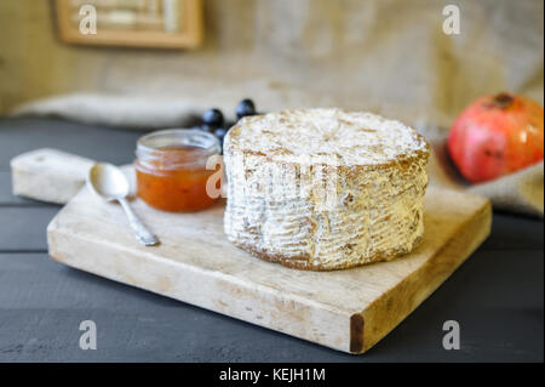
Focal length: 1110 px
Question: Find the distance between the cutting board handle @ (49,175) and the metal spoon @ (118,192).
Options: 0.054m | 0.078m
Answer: 0.078m

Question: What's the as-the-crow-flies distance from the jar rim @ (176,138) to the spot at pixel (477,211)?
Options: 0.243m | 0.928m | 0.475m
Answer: 0.243m

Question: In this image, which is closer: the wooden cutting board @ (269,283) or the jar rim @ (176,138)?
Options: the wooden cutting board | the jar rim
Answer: the wooden cutting board

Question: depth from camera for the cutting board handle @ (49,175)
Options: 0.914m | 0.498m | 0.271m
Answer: 0.914m

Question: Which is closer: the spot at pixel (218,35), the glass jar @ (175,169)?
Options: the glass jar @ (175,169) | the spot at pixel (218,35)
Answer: the glass jar @ (175,169)

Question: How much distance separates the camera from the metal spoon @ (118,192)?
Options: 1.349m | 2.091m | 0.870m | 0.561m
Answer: 0.870m

